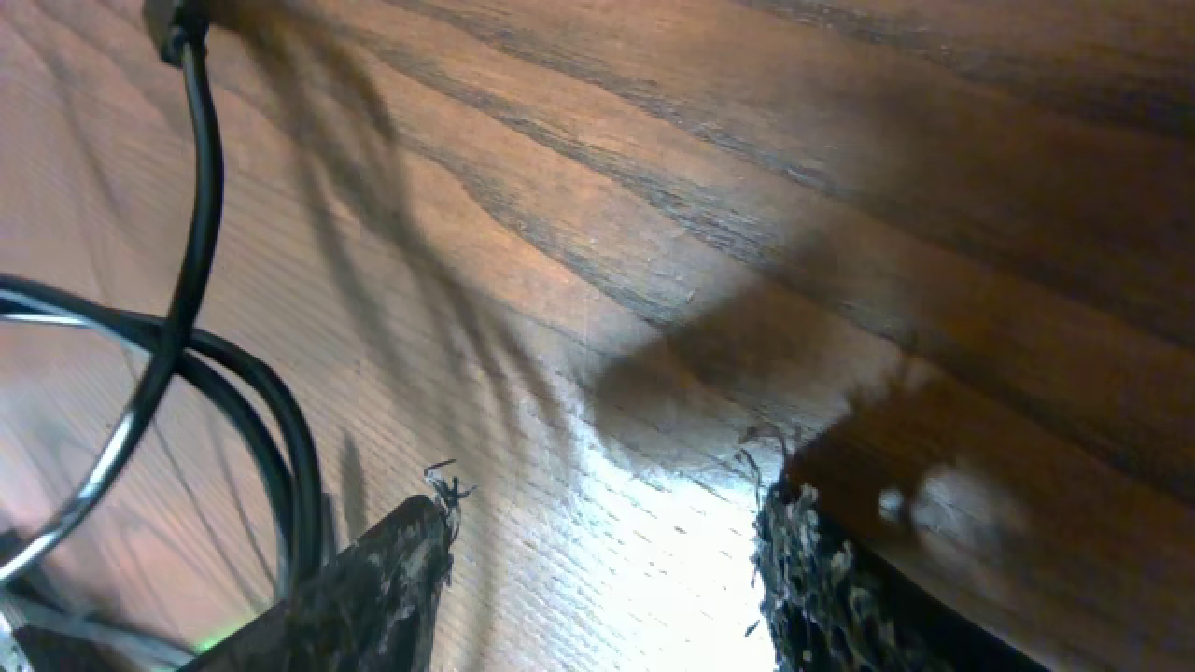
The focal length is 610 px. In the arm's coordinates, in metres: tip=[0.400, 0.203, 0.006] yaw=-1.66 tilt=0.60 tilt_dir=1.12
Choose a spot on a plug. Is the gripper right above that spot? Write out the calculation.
Plug: pixel (172, 36)
Spot straight below the gripper: (646, 505)
Offset right in the picture ≈ -0.142 m
Offset up in the picture ≈ 0.096 m
Picture right, in the arm's axes = (cos(yaw), sin(yaw)) = (cos(-1.66), sin(-1.66)) = (-0.089, -0.996)
Picture up, in the arm's axes = (-sin(yaw), cos(yaw)) = (0.996, -0.089)
Move = offset right · picture right + offset up · picture up = -0.142 · (-0.089, -0.996) + 0.096 · (0.996, -0.089) = (0.108, 0.133) m
Goal = tip + move = (0.400, 0.203) + (0.108, 0.133) = (0.508, 0.336) m
Distance to move = √(0.108² + 0.133²) = 0.171 m
Lined up (within 0.02 m)? 0.171 ≥ 0.02, so no
